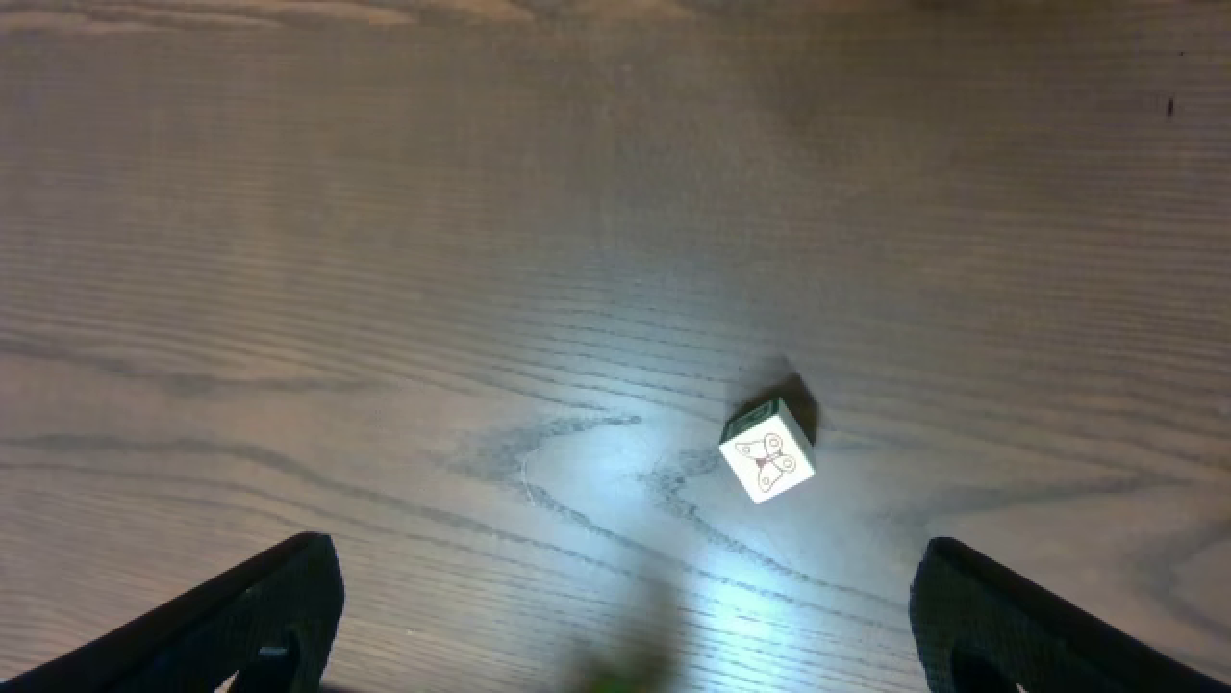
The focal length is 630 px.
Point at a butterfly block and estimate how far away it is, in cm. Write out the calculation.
Position in the image: (766, 449)
Edge pixels: (733, 470), (801, 431)
Size in the image = sqrt((801 - 733)**2 + (470 - 431)**2) = 78 px
Physical size ~ 3.3 cm
Depth = focal length * physical size / size in the image = 630 * 3.3 / 78 = 26.7 cm
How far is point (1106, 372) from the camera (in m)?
0.253
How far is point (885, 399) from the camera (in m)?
0.276
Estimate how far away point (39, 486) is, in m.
0.419
